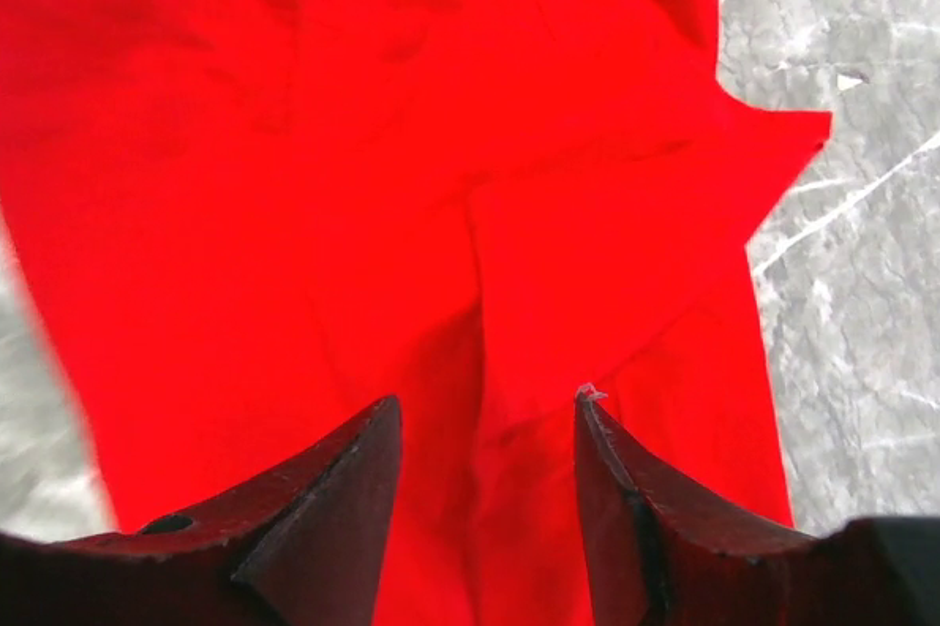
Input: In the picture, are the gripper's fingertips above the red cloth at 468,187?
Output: No.
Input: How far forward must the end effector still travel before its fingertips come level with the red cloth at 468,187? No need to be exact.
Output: That'd be 9 cm.
